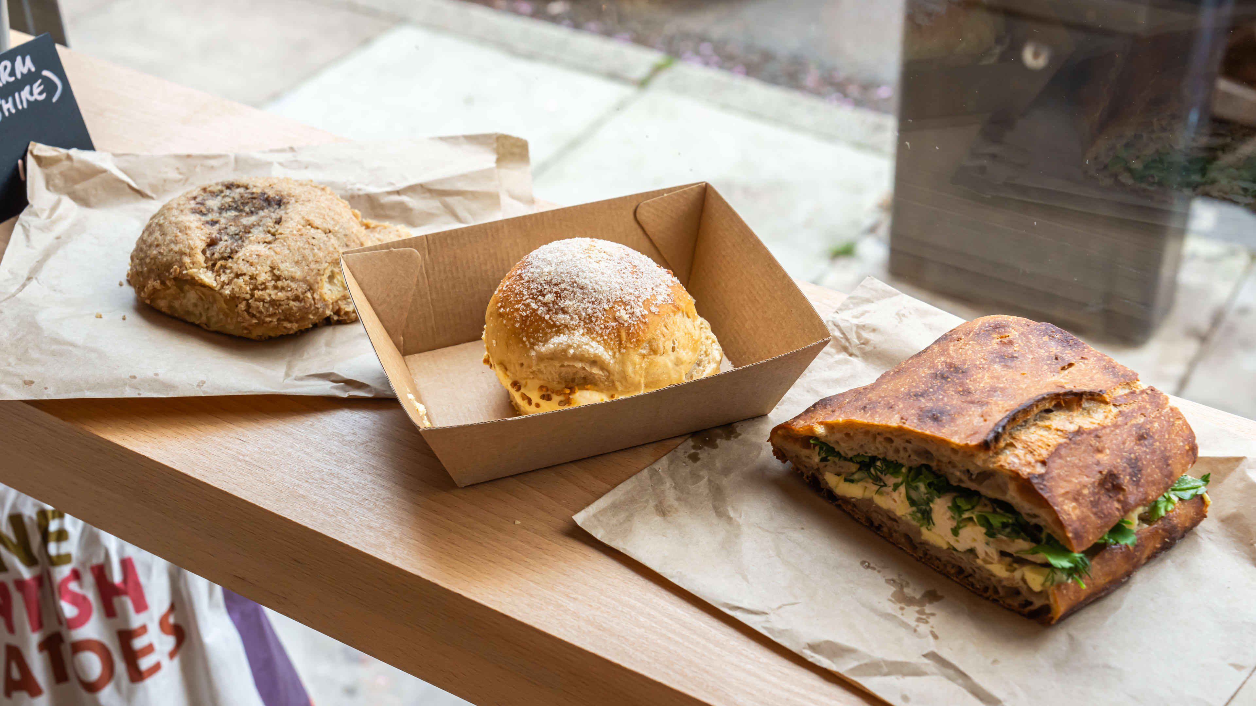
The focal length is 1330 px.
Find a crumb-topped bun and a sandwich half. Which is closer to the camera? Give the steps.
Crumb-topped bun: pixel (252, 255), depth ≈ 56.7 cm
Sandwich half: pixel (1007, 464), depth ≈ 43.9 cm
Compare the depths: 43.9 < 56.7
Closer to the camera: sandwich half
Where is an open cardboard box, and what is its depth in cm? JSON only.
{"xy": [474, 263], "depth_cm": 56.6}
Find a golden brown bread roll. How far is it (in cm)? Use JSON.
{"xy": [592, 328], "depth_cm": 49.9}
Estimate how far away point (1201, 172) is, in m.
0.626
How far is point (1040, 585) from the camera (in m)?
0.441
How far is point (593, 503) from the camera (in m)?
0.493
